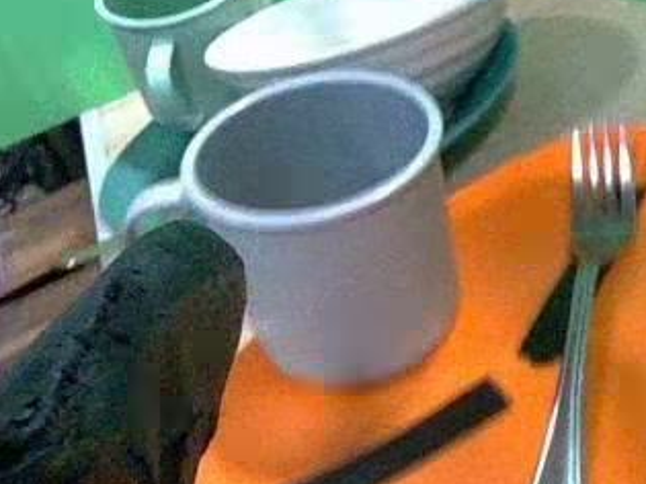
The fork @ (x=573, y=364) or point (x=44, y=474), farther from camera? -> fork @ (x=573, y=364)
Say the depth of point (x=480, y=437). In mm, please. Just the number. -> 254
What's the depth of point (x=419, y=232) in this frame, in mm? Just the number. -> 252
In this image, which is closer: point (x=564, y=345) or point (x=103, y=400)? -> point (x=103, y=400)
